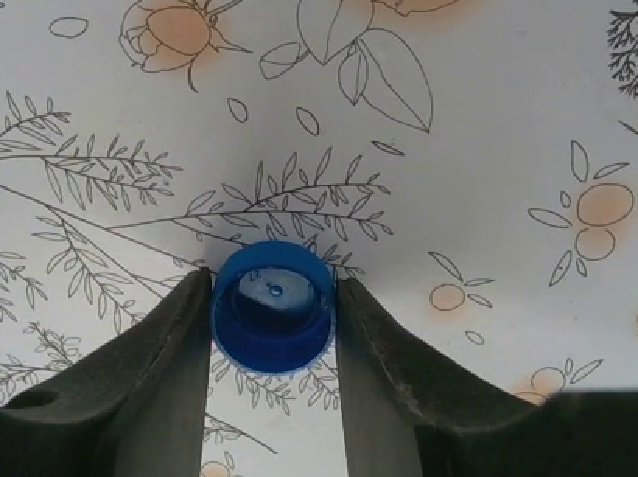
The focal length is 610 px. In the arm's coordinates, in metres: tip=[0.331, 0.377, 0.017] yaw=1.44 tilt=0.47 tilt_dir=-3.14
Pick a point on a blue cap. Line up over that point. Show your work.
Blue cap: at (273, 313)
Going straight down, the gripper lands at: (274, 287)
Error right in the image ≈ 0.000 m
Error up in the image ≈ -0.001 m
Image right, in the arm's axes = (cos(yaw), sin(yaw)) = (cos(1.44), sin(1.44)) = (0.130, 0.991)
Image up, in the arm's axes = (-sin(yaw), cos(yaw)) = (-0.991, 0.130)
Move = error right × image right + error up × image up = 0.000 × (0.130, 0.991) + (-0.001) × (-0.991, 0.130) = (0.001, 0.000) m
Goal = tip + move = (0.331, 0.377) + (0.001, 0.000) = (0.332, 0.377) m
Length of the move = √(0.001² + 0.000²) = 0.001 m
Already lined up (within 0.02 m)? 0.001 < 0.02, so yes
